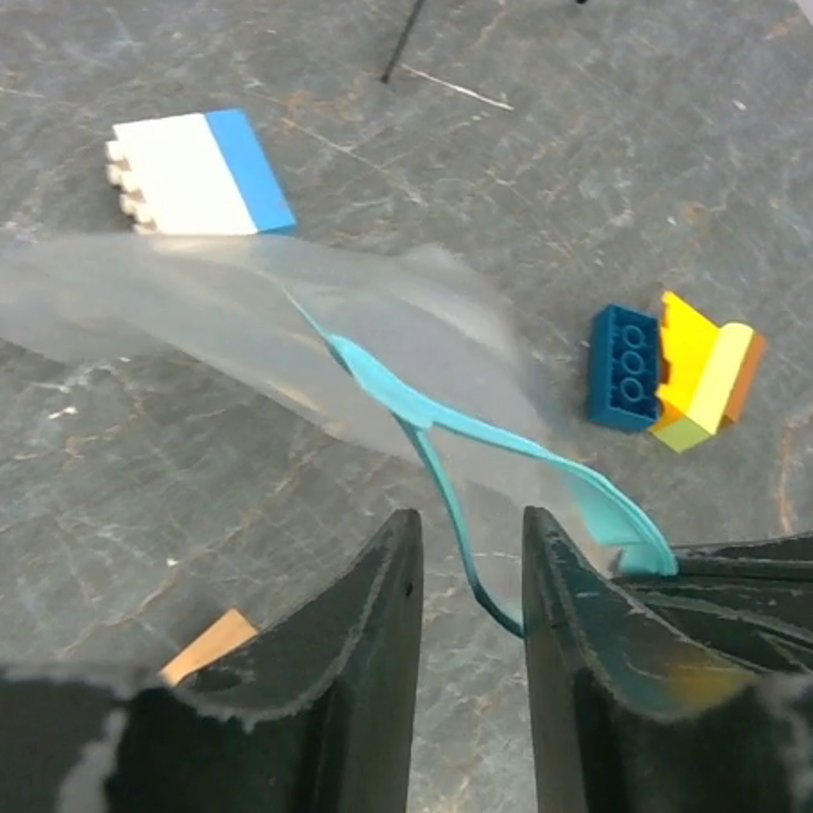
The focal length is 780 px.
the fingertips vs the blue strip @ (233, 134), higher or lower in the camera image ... lower
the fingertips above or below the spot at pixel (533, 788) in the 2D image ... above
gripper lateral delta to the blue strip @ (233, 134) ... 4.3 in left
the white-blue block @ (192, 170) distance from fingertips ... 10.3 in
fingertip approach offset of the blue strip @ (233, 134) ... 9.7 in
